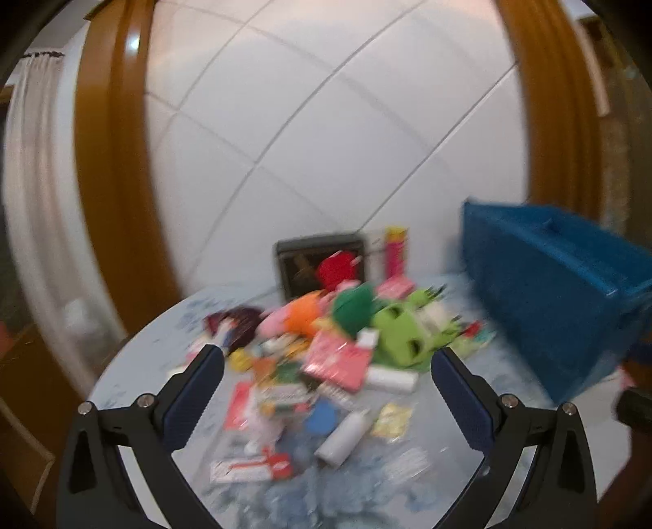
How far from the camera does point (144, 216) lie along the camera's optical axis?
742 millimetres

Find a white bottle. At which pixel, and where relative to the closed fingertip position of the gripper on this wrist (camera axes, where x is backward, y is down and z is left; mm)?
[344, 438], offset (-197, 217, -32)

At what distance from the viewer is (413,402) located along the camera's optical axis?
406 mm

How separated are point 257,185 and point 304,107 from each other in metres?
0.314

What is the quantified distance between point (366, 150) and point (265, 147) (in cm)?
33.5

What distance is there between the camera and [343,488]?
0.274m

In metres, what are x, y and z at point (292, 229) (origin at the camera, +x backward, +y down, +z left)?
(-0.865, -0.162, 0.113)

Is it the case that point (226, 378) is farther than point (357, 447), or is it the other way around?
point (226, 378)

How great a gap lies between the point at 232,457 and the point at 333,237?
0.643 meters

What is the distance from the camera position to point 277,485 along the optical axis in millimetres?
283

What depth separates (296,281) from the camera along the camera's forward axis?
762 millimetres

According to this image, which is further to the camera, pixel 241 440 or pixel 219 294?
pixel 219 294

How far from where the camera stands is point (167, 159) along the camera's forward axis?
752 millimetres

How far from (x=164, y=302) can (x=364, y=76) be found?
1.142 metres

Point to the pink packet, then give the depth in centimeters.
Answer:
(336, 362), 44.4 centimeters

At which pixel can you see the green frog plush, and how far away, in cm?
[401, 336], 45.1 cm

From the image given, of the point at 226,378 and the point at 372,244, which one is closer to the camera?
the point at 226,378

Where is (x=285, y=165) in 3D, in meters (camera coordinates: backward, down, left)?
(-0.770, -0.366, 0.129)

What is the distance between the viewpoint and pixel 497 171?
71.6cm

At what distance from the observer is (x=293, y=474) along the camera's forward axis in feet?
0.990

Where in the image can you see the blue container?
[546,301]
